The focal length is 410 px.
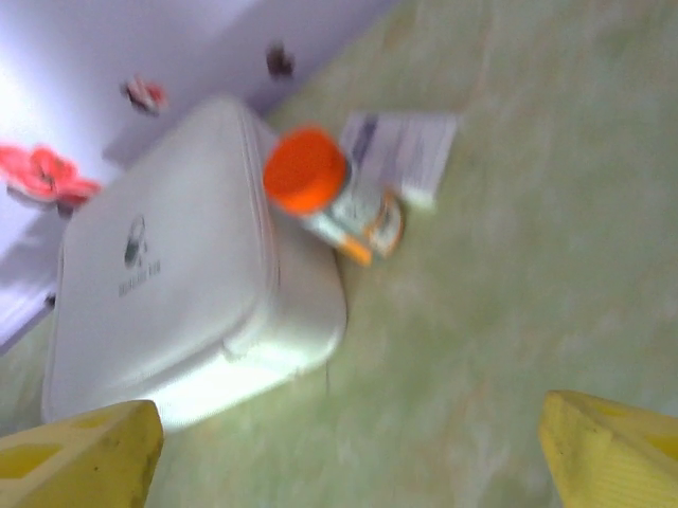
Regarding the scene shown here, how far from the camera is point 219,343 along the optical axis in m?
0.26

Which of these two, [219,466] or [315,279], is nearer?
[315,279]

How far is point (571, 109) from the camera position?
0.28 meters

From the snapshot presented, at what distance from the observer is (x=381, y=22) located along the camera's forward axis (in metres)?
0.42

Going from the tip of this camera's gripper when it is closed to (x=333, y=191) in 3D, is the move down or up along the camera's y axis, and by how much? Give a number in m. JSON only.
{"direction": "up", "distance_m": 0.074}

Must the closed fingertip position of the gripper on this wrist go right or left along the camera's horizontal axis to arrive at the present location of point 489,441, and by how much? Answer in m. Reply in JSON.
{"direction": "right", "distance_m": 0.085}

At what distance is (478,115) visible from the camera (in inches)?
12.63

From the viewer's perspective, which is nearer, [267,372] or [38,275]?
[267,372]

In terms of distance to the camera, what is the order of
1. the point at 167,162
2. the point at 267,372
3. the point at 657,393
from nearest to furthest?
the point at 657,393
the point at 267,372
the point at 167,162

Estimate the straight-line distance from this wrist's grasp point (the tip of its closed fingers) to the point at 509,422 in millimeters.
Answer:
184

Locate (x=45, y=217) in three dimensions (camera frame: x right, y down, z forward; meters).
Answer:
(-0.365, -0.046, 0.501)

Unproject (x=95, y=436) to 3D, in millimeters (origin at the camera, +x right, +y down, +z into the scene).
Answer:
(-44, 33, 73)

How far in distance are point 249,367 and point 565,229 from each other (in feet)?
0.73

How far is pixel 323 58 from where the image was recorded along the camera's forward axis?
464mm

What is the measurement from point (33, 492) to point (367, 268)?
276 mm

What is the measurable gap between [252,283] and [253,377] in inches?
3.17

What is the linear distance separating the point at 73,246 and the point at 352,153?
28.7 cm

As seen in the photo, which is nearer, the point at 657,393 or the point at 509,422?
the point at 657,393

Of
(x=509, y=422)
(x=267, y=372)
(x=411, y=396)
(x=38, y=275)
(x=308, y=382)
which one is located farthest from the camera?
(x=38, y=275)

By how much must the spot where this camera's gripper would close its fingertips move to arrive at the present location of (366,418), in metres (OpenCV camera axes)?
(0.015, 0.077, 0.192)

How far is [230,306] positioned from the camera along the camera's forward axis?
0.856ft

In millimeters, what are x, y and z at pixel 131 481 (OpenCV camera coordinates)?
(-43, 46, 83)

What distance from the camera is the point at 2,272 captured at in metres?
0.54

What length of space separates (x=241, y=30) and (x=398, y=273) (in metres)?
0.30

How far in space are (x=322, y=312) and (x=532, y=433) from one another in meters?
0.15

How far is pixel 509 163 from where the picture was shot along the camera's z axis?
0.29 meters

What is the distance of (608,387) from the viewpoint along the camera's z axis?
0.718 feet
